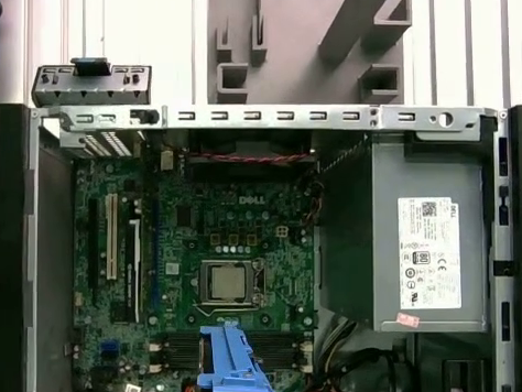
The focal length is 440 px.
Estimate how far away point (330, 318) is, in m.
0.450
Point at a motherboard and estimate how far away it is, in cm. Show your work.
Location: (182, 252)
Edge pixels: (75, 274), (313, 276)
Span in the image = √((313 − 75)² + (276 − 274)²) = 238 px
Real span ≈ 24.1 cm
Distance = focal length × real span ÷ span in the image = 440 × 24.1 ÷ 238 = 44.6 cm
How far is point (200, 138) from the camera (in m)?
0.303
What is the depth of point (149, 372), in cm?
43.4
